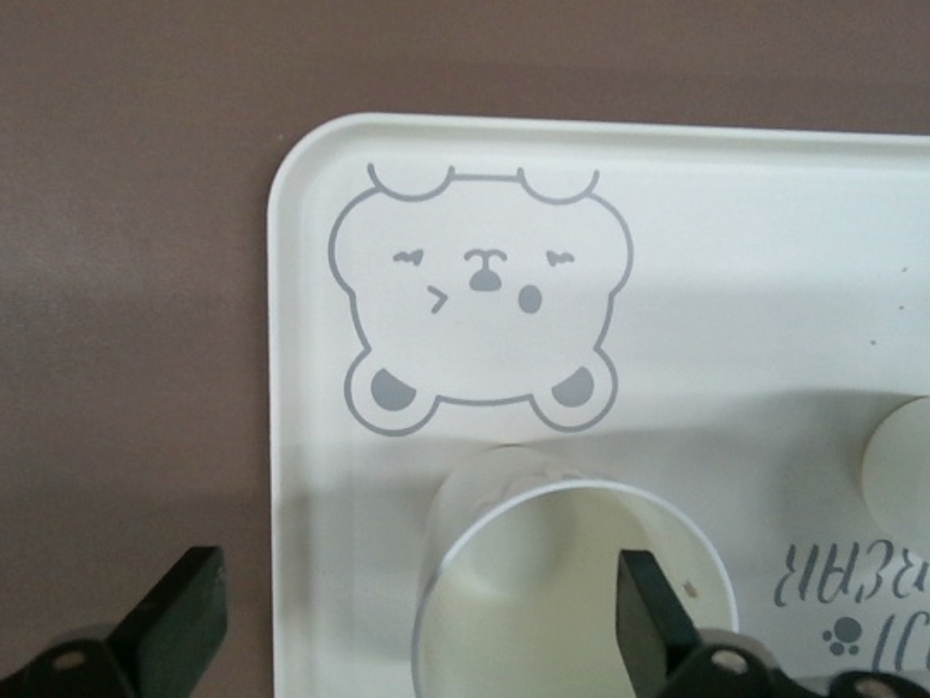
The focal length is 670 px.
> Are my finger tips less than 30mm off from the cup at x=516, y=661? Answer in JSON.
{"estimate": false}
